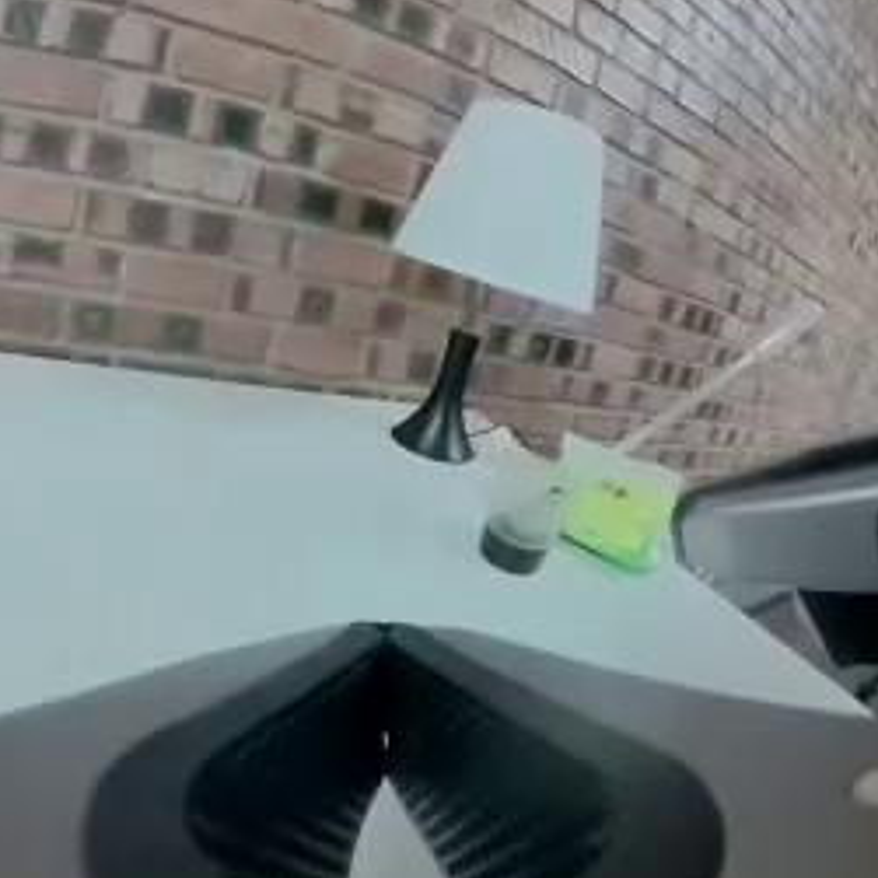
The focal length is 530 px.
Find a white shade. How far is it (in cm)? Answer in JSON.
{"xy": [505, 215], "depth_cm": 44.5}
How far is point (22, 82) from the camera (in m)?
0.44
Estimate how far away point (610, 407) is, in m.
0.92
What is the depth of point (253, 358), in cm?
63.0
